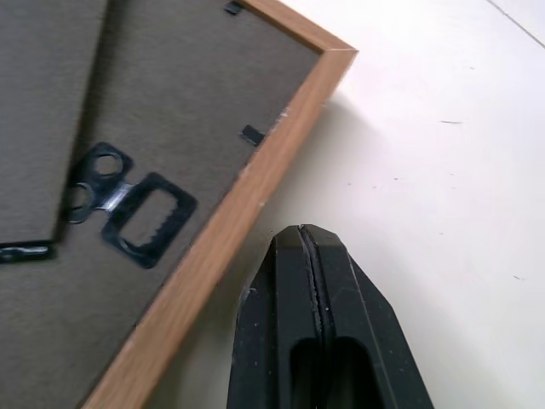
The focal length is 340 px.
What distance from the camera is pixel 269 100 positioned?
0.10m

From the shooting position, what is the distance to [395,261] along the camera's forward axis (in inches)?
4.27

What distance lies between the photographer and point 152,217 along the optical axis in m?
0.09

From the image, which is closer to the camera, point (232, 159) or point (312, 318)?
point (312, 318)

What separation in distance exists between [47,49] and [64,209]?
0.05m

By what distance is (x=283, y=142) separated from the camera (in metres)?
0.10

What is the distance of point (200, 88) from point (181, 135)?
0.056ft

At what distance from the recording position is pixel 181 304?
75 millimetres

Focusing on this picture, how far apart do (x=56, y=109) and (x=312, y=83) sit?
73 mm

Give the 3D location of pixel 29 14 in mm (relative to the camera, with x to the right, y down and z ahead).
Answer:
(-75, -60, 105)

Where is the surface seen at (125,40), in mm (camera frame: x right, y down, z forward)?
(-44, -50, 101)

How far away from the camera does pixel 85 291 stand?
76 millimetres

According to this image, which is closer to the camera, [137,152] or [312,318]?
[312,318]

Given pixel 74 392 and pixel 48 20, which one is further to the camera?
pixel 48 20

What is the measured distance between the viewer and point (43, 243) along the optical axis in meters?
0.08

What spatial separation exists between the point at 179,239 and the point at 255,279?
0.02 metres

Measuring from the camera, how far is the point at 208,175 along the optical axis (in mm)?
90

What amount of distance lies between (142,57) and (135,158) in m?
0.03

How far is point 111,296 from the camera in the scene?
7.6 cm

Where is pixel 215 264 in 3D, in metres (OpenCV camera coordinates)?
(-0.012, 0.014, 0.078)

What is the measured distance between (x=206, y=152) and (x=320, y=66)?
0.05 metres
